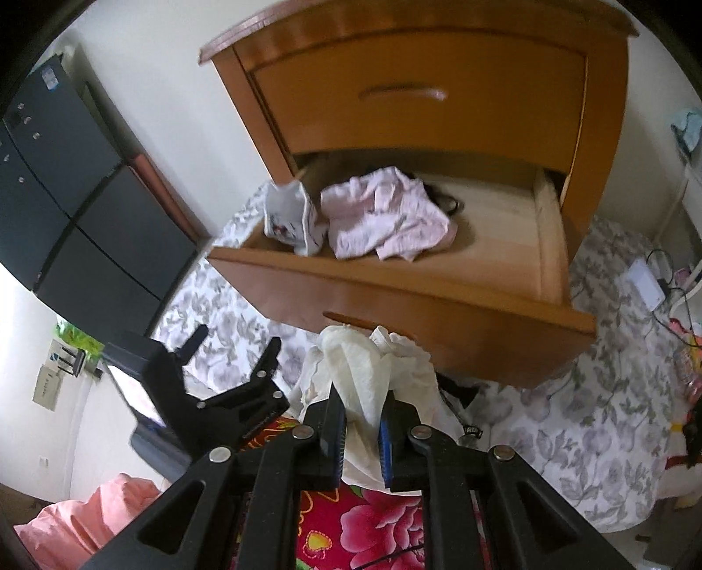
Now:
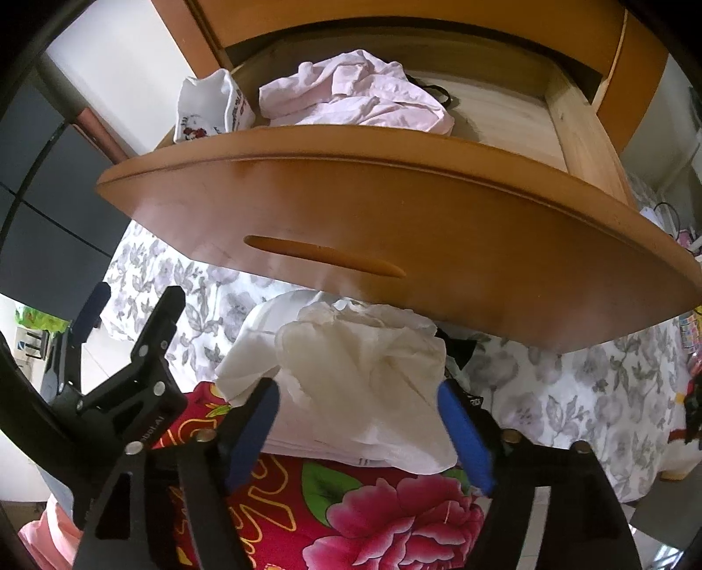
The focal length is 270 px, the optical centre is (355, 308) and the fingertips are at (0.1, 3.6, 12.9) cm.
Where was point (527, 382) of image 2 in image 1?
[519, 419]
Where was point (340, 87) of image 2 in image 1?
[380, 204]
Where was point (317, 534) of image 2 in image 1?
[353, 504]
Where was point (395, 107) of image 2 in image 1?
[417, 223]
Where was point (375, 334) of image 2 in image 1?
[385, 360]
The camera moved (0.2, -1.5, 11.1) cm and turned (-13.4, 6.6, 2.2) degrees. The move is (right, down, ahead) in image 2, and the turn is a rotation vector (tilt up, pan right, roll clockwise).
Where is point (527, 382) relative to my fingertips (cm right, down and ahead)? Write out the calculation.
Match in image 1: (519, 419)
Lens distortion: too large to triangulate
Estimated depth ≈ 27.2 cm
Right of the camera ≈ 20.9 cm
Down from the camera ≈ 9.0 cm
Offset = (right, down, depth) - fingertips = (20.9, 9.0, 27.2) - (0.1, 3.6, 12.9) = (20.8, 5.4, 14.3) cm
Would the fingertips close on that exact spot? no
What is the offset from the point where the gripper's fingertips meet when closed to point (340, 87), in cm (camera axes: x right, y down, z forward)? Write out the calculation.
Match in image 1: (380, 204)
Lens distortion: too large to triangulate
Estimated depth ≈ 17.1 cm
Right of the camera ≈ -1.3 cm
Down from the camera ≈ -18.7 cm
Offset = (right, down, depth) - fingertips = (-1.3, -18.7, 17.1) - (0.1, 3.6, 12.9) = (-1.4, -22.3, 4.2) cm
Would the fingertips close on that exact spot? no
